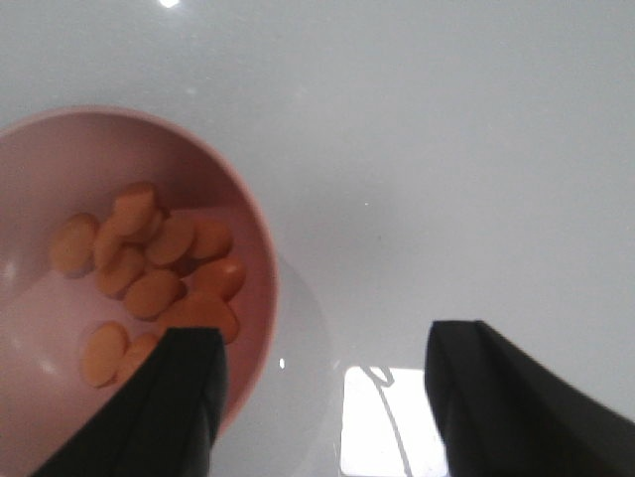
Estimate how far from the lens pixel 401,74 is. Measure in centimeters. 24.1 cm
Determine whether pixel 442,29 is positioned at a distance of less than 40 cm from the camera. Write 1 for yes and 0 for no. 1
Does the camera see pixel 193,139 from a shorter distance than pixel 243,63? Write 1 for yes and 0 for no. 1
